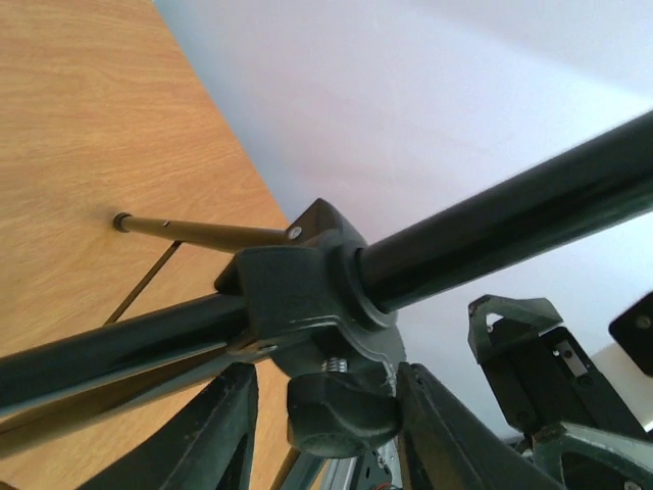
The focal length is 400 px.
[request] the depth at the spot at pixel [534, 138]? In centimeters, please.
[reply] 56.0 centimeters.
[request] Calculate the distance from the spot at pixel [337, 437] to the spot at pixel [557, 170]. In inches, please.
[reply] 4.3 inches.
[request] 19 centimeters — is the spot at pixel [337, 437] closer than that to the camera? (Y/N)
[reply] Y.
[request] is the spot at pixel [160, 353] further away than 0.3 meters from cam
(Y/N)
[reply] N.
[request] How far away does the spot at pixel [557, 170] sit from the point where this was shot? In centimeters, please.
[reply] 12.6 centimeters.
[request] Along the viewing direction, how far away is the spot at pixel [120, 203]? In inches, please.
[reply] 15.4 inches.
